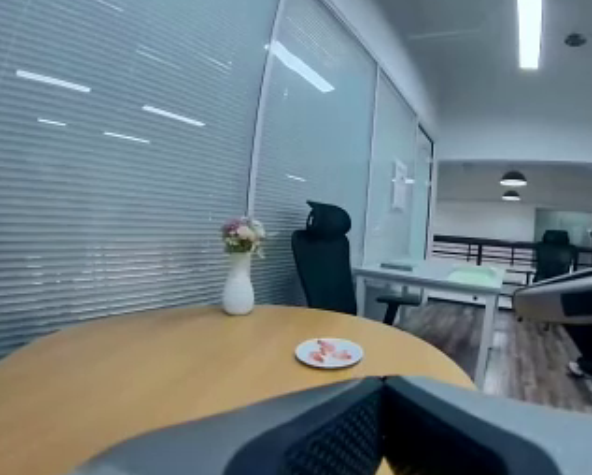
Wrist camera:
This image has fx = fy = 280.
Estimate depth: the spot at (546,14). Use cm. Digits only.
155
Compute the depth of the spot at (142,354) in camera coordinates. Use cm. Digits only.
60
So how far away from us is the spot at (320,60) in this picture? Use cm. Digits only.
148
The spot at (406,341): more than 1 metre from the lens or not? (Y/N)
N
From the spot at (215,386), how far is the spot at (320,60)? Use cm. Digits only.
165
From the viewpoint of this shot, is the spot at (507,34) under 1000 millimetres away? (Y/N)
N
